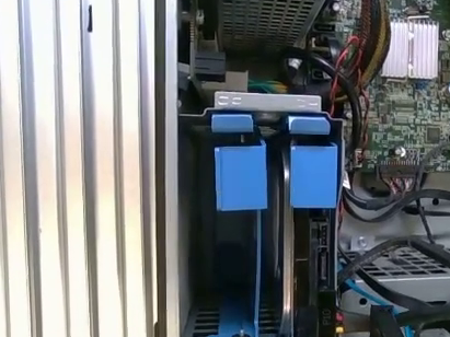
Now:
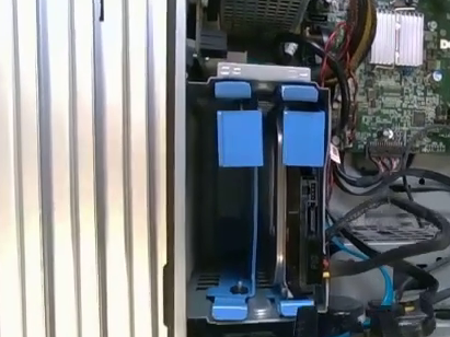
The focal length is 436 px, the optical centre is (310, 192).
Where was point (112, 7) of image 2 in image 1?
[100, 19]
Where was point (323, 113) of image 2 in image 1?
[336, 146]
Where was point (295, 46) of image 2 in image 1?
[300, 61]
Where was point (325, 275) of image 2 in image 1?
[339, 330]
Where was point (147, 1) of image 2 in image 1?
[139, 10]
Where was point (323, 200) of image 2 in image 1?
[335, 242]
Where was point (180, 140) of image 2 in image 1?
[171, 185]
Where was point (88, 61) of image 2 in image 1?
[75, 76]
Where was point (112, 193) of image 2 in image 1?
[103, 217]
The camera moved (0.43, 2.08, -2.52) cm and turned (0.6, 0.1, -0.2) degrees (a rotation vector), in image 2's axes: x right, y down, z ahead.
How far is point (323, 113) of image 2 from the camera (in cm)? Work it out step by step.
Same point in image 1: (336, 146)
Lens distortion: small
Without the rotation = (336, 146) rotated by (-0.6, -0.1, 0.2) degrees = (335, 151)
Parallax in y = 151 - 113 = 38 px
Pixels from centre = 151 - 192 = -41 px
Depth = (focal length * move down - pixels from centre * move ahead) / parallax = (436 * 2.08 - (-41) * (-2.52)) / 38 = (906.88 - 103.32) / 38 = 803.56 / 38 = 21.1 cm
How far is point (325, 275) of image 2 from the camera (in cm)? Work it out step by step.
Same point in image 1: (339, 330)
Lens distortion: small
Without the rotation = (339, 330) rotated by (-0.6, -0.1, 0.2) degrees = (338, 335)
Parallax in y = 335 - 275 = 60 px
Pixels from centre = 335 - 192 = 143 px
Depth = (focal length * move down - pixels from centre * move ahead) / parallax = (436 * 2.08 - 143 * (-2.52)) / 60 = (906.88 - (-360.36)) / 60 = 1267.24 / 60 = 21.1 cm
